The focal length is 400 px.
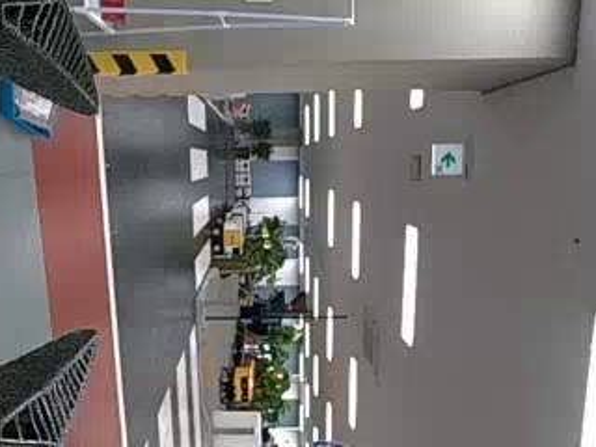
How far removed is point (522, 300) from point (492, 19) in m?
1.600

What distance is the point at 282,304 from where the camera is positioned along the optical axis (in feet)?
23.136

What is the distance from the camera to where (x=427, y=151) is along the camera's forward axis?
390.2 centimetres

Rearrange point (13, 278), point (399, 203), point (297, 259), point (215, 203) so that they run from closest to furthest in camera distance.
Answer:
point (13, 278)
point (399, 203)
point (215, 203)
point (297, 259)

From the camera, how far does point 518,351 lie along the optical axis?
102.23 inches

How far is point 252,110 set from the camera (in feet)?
47.328

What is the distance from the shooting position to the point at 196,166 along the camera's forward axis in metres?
7.016

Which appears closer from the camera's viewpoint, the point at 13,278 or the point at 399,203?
the point at 13,278

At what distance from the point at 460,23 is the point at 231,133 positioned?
1220.9cm

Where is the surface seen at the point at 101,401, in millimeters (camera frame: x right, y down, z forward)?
(-1398, 1269, 2744)

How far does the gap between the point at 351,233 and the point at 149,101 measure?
423.0 centimetres

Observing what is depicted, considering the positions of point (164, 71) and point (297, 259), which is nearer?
point (164, 71)

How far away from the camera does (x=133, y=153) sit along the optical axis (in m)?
3.529

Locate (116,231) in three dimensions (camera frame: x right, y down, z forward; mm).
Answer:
(-1457, 67, 3113)

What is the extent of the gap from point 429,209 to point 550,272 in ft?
5.422

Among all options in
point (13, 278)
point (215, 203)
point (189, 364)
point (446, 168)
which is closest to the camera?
point (13, 278)

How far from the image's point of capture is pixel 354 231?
6.845 m

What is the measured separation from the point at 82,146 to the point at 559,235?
2850 mm

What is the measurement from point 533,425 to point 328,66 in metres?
2.376

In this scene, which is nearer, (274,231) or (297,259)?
(274,231)

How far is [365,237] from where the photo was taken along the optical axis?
6244 millimetres

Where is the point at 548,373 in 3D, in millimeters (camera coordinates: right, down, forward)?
(1374, 828, 2344)

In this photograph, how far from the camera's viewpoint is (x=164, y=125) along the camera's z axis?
15.641ft
